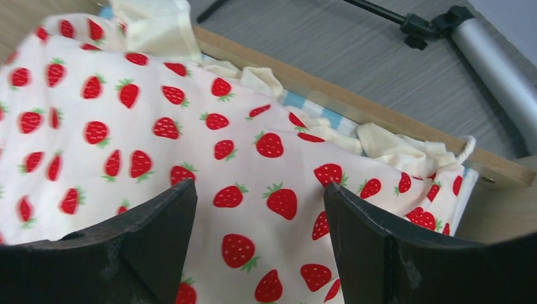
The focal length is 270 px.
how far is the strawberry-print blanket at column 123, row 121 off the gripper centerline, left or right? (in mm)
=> It's 87 millimetres to the left.
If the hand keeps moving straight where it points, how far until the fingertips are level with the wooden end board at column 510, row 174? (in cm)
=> 4.2 centimetres.
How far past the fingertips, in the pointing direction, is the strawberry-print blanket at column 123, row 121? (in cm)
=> Looks like 4.7 centimetres.
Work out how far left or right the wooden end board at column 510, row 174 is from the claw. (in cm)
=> It's 19.5 centimetres to the right.
